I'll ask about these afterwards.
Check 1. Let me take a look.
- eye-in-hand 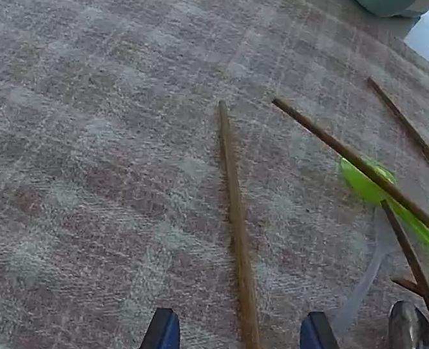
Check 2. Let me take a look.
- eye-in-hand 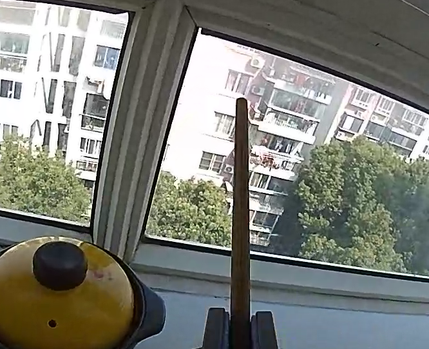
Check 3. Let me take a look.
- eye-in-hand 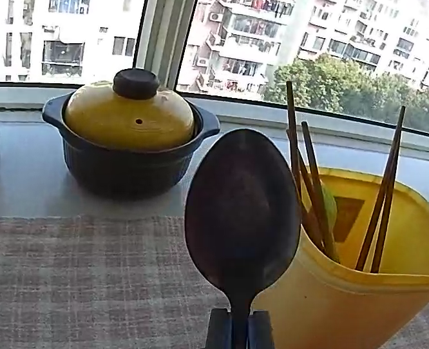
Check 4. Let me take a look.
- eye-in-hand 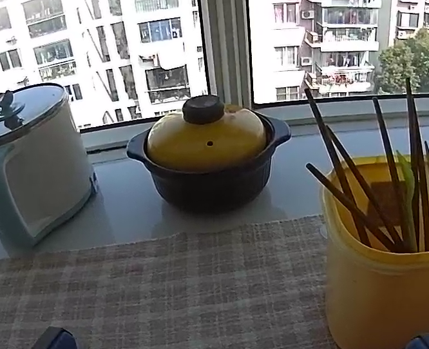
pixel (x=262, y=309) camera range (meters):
0.358
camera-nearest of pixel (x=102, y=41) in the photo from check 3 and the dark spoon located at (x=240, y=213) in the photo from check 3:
dark spoon located at (x=240, y=213) in the photo from check 3
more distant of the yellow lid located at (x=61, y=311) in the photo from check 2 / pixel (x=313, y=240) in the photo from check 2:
pixel (x=313, y=240) in the photo from check 2
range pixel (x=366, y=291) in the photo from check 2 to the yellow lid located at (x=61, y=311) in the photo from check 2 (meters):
0.469
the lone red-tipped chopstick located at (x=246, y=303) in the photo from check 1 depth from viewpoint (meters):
0.167
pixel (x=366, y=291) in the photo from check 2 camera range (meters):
0.578
